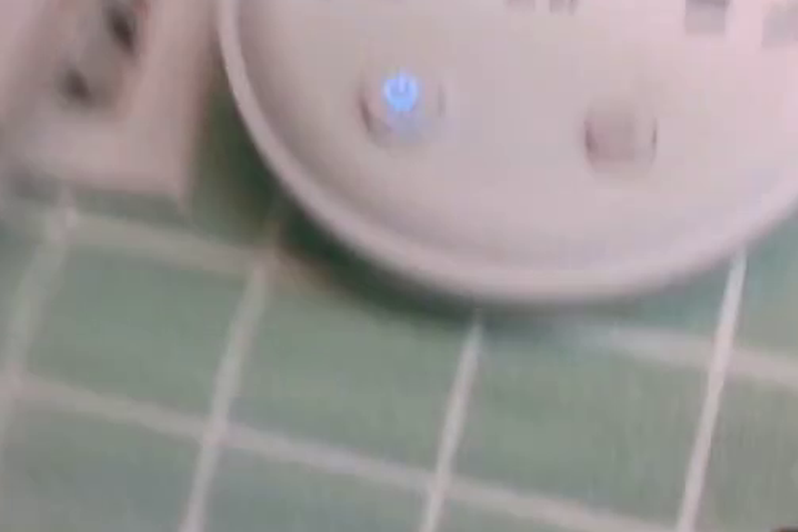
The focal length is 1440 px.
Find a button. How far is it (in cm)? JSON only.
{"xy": [400, 99], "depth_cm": 28.1}
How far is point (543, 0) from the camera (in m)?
0.284
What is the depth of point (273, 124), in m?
0.289
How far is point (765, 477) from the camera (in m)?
0.284
